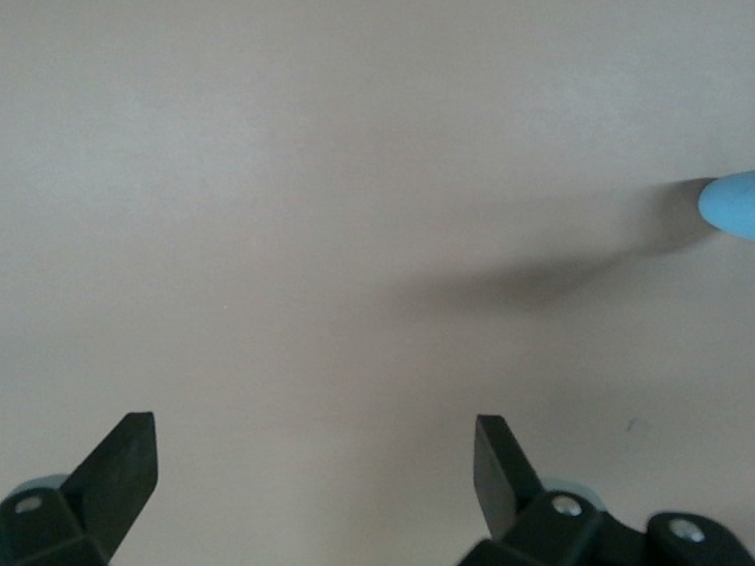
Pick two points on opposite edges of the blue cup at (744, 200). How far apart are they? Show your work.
True size ~ 6.5 cm
Opposite edges: (744, 173), (744, 237)
Size in the image = 237 - 173 = 64 px
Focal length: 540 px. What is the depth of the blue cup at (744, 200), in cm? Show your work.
Depth = focal length * true size / size in the image = 540 * 6.5 / 64 = 54.8 cm
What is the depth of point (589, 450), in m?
0.643
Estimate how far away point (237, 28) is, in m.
0.574
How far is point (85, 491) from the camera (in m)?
0.115
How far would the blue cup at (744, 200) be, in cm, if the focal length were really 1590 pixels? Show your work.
Depth = focal length * true size / size in the image = 1590 * 6.5 / 64 = 161.5 cm
